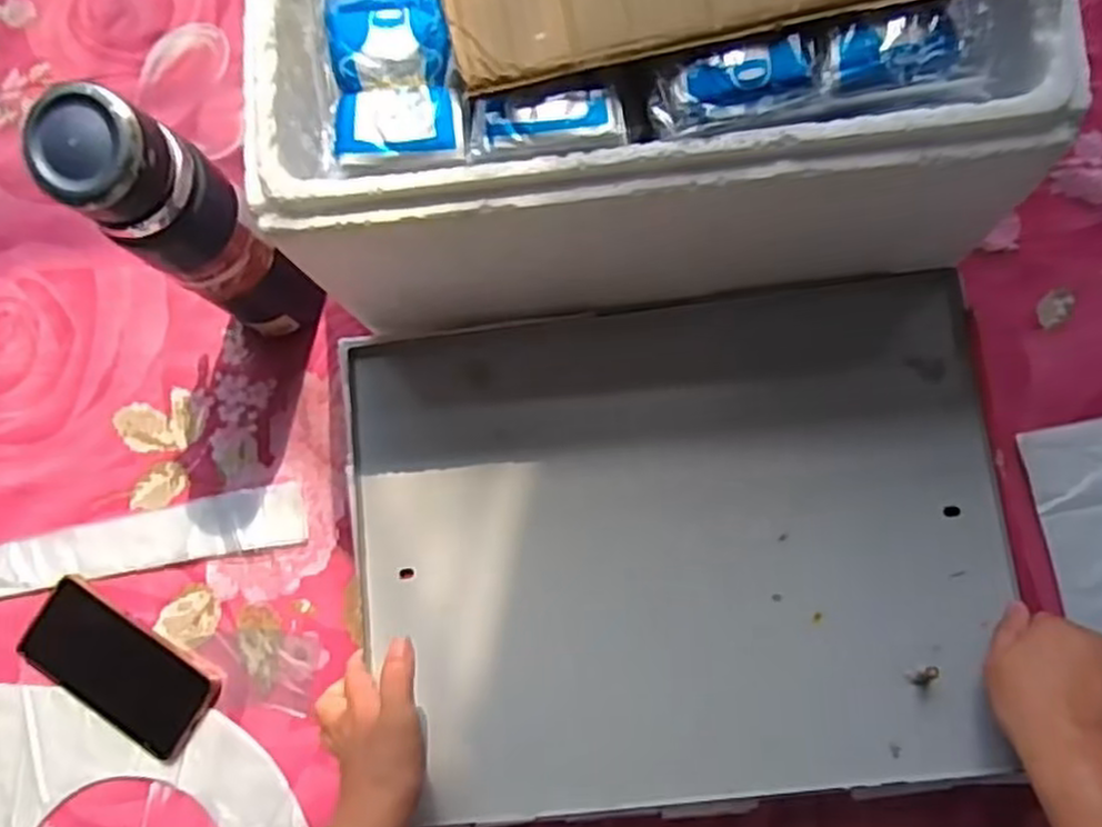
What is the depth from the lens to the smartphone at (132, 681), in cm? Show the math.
Edges: (38, 610), (197, 727)
Physical size across the line of sight ≈ 16.2 cm
Size in the image = √((197 - 38)² + (727 - 610)²) = 197 px
Focal length ≈ 790 px
Depth = focal length × physical size / size in the image = 790 × 16.2 / 197 = 65.0 cm
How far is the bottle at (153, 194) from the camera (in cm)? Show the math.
Edges: (28, 110), (322, 306)
Physical size across the line of sight ≈ 24.2 cm
Size in the image = √((322 - 28)² + (306 - 110)²) = 353 px
Depth = focal length × physical size / size in the image = 790 × 24.2 / 353 = 54.2 cm
